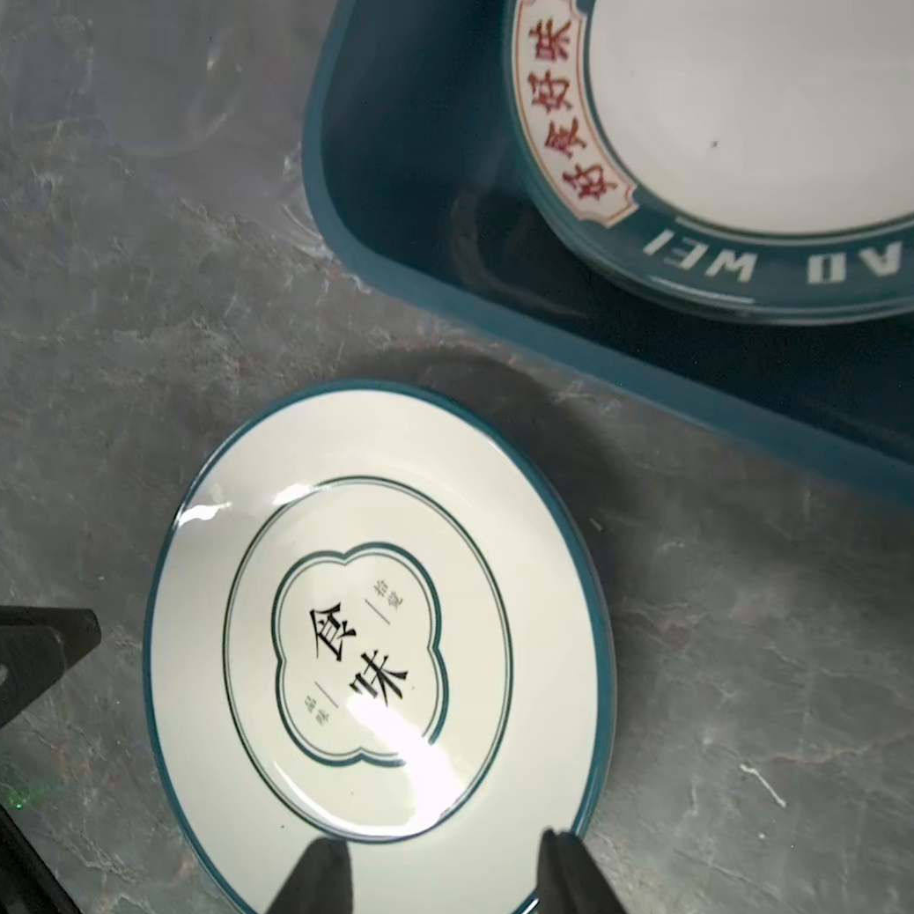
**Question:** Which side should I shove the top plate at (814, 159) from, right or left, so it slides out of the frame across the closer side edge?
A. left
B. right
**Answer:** A

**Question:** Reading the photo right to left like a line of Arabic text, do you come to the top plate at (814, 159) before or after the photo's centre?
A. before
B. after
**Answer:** A

